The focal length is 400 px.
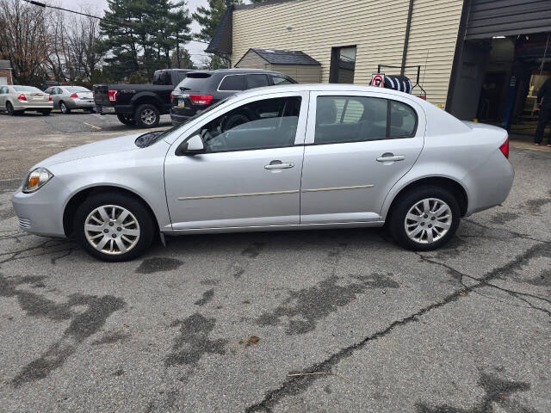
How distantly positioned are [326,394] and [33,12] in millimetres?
47061

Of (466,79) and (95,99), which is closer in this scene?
(466,79)

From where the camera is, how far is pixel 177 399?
7.02 feet

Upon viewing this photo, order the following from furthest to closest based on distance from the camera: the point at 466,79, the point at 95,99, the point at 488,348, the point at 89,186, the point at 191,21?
the point at 191,21 > the point at 95,99 > the point at 466,79 > the point at 89,186 > the point at 488,348

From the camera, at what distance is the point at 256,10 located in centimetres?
1852

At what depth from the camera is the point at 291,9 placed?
16.5 metres

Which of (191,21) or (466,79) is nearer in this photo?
(466,79)

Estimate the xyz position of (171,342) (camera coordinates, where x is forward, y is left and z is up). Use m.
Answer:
(2.61, 0.68, -0.89)

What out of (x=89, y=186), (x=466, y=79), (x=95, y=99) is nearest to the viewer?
(x=89, y=186)

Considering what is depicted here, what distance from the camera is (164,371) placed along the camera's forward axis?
7.69ft

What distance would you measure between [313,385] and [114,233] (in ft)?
7.74

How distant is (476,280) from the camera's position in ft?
11.2

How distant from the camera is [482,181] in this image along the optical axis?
153 inches

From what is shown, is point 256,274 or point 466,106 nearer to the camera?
point 256,274

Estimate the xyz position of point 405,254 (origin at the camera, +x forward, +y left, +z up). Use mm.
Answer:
(3938, -1290, -476)

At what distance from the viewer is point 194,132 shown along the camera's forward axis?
11.9 ft

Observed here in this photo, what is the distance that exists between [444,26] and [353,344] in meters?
11.2

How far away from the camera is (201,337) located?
2650 mm

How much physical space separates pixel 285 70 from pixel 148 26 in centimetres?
3583

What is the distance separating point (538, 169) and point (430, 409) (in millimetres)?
7183

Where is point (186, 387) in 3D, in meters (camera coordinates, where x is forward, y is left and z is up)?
(2.22, 0.50, -1.02)

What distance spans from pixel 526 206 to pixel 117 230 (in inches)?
209

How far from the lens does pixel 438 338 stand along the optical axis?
8.66ft
